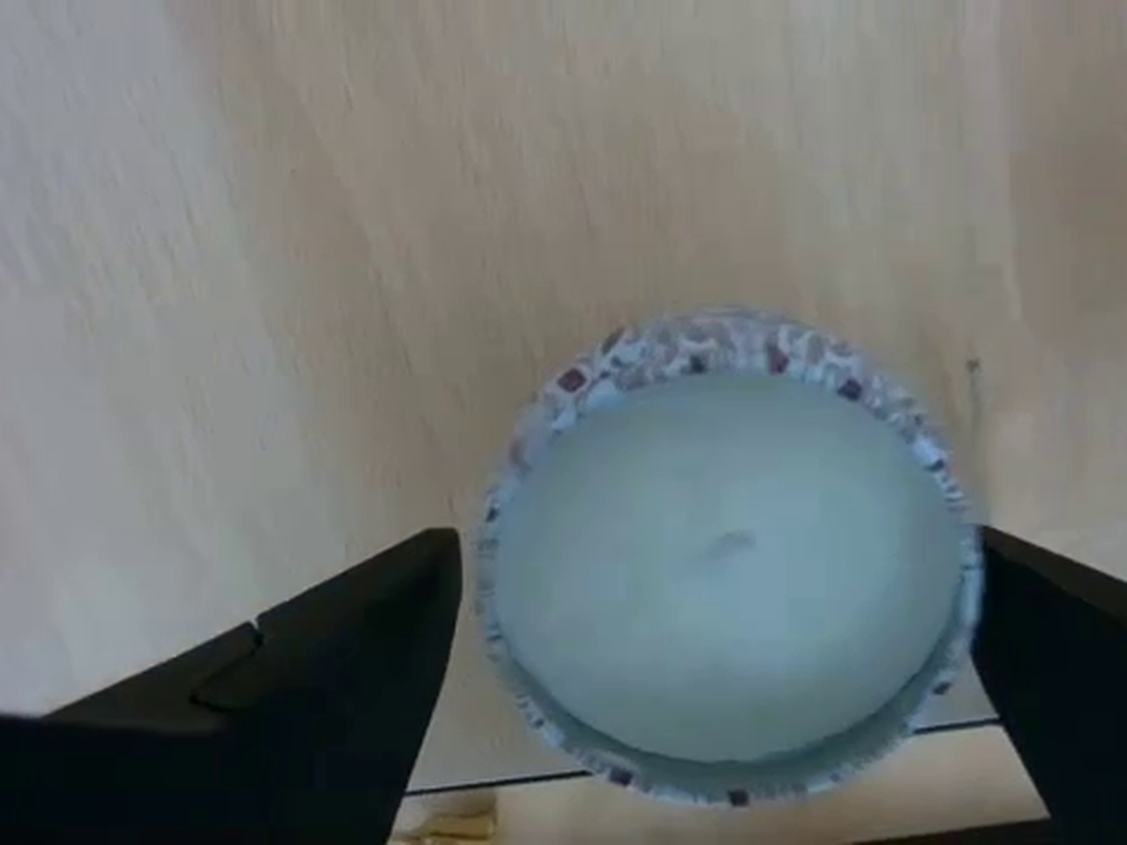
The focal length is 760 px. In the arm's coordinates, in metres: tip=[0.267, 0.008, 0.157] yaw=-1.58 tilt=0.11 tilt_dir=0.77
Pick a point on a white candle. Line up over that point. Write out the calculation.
White candle: at (729, 557)
Going straight down, the gripper lands at: (703, 556)
Error right in the image ≈ 0.002 m
Error up in the image ≈ 0.008 m
Image right, in the arm's axes = (cos(yaw), sin(yaw)) = (cos(-1.58), sin(-1.58)) = (-0.009, -1.000)
Image up, in the arm's axes = (-sin(yaw), cos(yaw)) = (1.000, -0.009)
Move = error right × image right + error up × image up = 0.002 × (-0.009, -1.000) + 0.008 × (1.000, -0.009) = (0.008, -0.002) m
Target = tip + move = (0.267, 0.008) + (0.008, -0.002) = (0.275, 0.006) m
Distance to move = √(0.008² + (-0.002)²) = 0.008 m
Lined up before the move (within 0.02 m)? 0.008 < 0.02, so yes
